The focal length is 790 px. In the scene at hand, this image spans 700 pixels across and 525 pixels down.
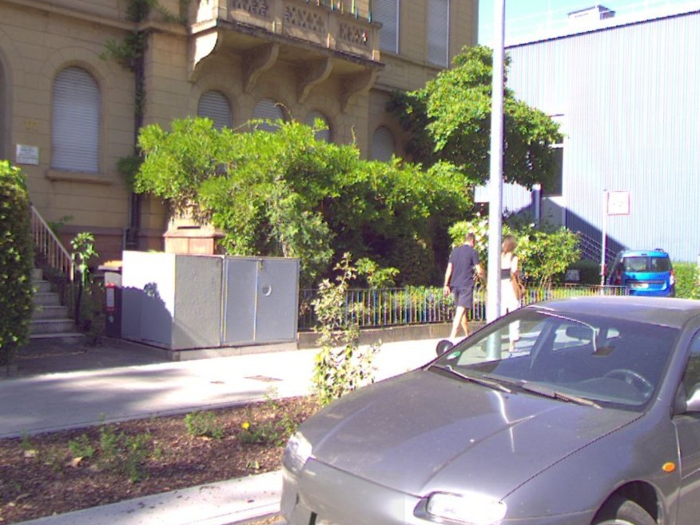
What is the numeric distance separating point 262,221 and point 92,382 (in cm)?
628

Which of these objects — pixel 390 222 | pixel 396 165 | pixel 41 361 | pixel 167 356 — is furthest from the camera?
pixel 396 165

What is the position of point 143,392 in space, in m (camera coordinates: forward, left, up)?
(7.47, 1.99, -1.20)

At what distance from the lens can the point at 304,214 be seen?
11.7m

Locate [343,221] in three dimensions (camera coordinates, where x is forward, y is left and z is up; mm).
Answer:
(15128, 148, 742)

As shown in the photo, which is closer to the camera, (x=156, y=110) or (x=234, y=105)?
(x=156, y=110)

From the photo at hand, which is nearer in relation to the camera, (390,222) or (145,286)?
(145,286)

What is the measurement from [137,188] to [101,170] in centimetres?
95

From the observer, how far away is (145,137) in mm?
13226

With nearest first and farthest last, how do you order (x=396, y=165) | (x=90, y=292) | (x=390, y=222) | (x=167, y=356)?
(x=167, y=356), (x=90, y=292), (x=390, y=222), (x=396, y=165)

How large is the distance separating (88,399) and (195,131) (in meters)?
6.65

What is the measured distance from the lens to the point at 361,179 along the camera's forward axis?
14078 mm

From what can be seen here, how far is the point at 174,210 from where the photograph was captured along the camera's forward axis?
1422 centimetres

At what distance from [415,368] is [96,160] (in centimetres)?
1083

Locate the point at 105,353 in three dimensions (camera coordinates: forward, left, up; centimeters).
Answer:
(1005, 318, -114)

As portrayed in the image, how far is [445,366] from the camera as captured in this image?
4625 millimetres

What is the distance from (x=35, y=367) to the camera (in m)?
8.65

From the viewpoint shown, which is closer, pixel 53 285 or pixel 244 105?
pixel 53 285

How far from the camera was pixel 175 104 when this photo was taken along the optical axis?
1446cm

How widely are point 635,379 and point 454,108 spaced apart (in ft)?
41.2

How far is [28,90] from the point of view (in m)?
12.9

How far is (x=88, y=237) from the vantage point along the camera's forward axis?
1317 cm

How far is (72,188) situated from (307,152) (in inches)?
163
